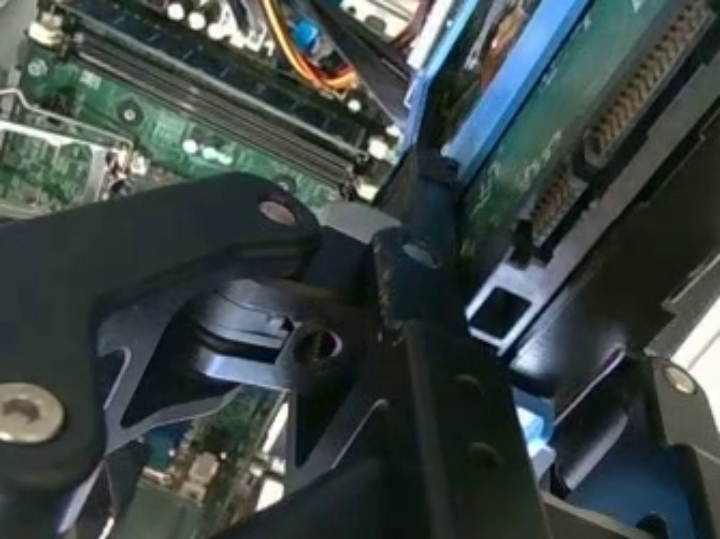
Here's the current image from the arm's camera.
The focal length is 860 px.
At what distance from the camera does the green circuit board at (609,11) appear?
124 millimeters

The spot at pixel (233,142) or the spot at pixel (622,396), which one's closer?
the spot at pixel (622,396)

how far away is the spot at pixel (205,301) from the camera in this shot
108 millimeters

